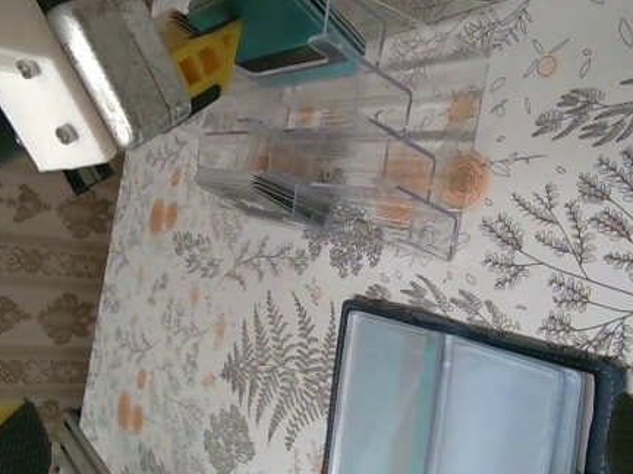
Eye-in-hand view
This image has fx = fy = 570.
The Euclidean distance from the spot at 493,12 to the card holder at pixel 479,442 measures 0.200 metres.
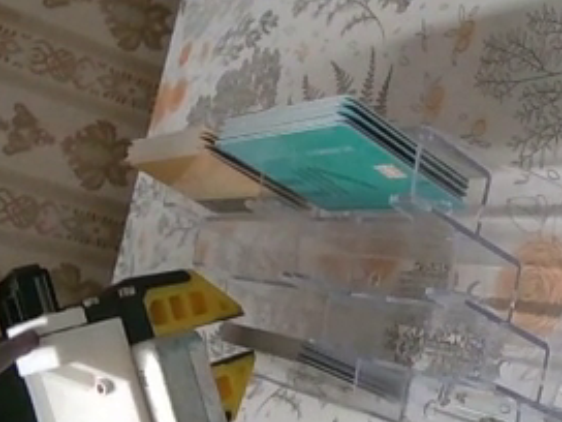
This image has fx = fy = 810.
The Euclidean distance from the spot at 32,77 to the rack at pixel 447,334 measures 0.558 metres.
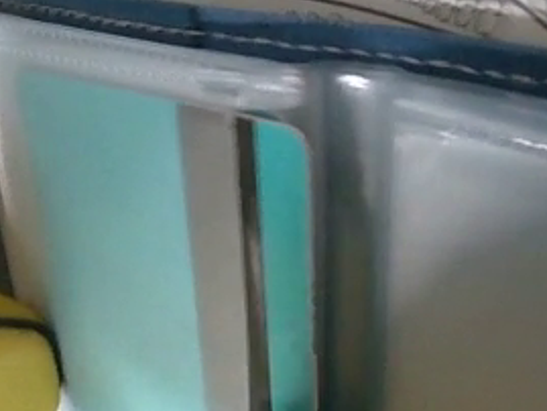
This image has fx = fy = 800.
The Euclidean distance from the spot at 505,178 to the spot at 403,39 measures 0.018 metres.
